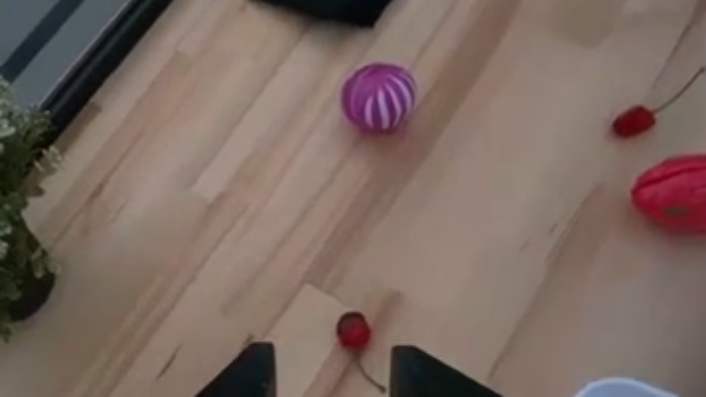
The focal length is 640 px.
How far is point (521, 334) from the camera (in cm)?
40.8
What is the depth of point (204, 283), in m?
0.460
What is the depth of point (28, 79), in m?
1.720
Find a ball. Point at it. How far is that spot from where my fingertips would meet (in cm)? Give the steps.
Where the fingertips would meet: pixel (333, 381), depth ≈ 11.0 cm
Ball: pixel (377, 93), depth ≈ 44.4 cm
Ahead = object depth − fingertip depth = 44.4 − 11.0 = 33.4 cm
Right of the fingertips ≈ 6.1 cm
Down from the fingertips ≈ -14.1 cm
Distance = √(ahead² + right² + down²) = √(33.4² + 6.1² + (-14.1)²) = 36.8 cm
